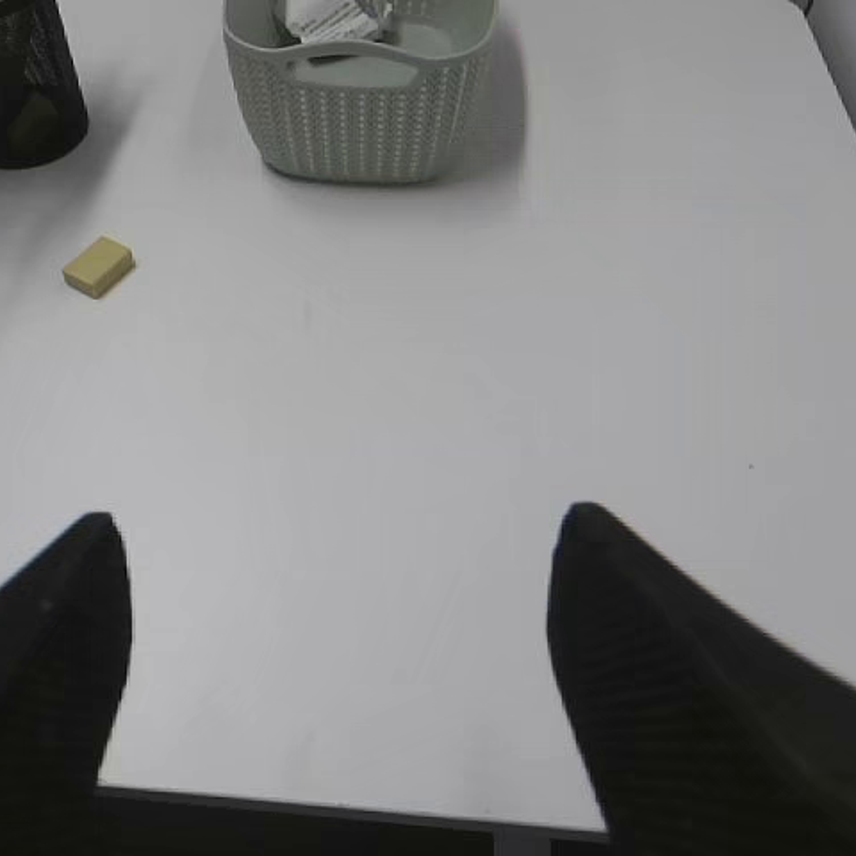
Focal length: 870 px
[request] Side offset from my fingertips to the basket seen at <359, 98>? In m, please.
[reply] For the basket seen at <359, 98>: 0.015 meters right.
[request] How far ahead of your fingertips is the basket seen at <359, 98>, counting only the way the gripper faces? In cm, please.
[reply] 38.6 centimeters more.
